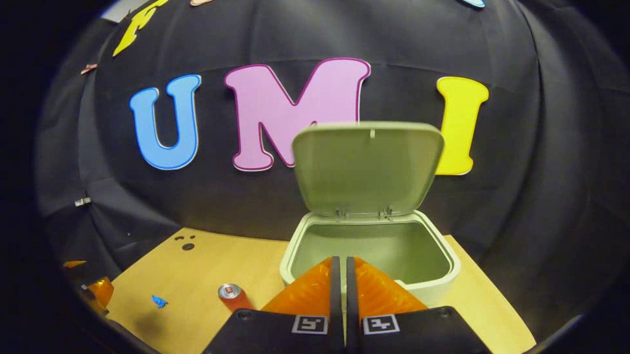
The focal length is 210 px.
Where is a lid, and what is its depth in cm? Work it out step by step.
Pixel: (364, 162)
Opposite edges: (295, 168), (435, 167)
Size in the image = sqrt((435 - 295)^2 + (168 - 167)^2) = 140 px
Real size ≈ 17.5 cm
Distance from the camera = focal length * real size / size in the image = 210 * 17.5 / 140 = 26.2 cm
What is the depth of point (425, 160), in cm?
23.7
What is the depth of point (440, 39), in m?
0.366
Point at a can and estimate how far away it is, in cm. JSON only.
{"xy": [232, 295], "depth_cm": 30.5}
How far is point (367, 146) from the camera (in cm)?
22.4
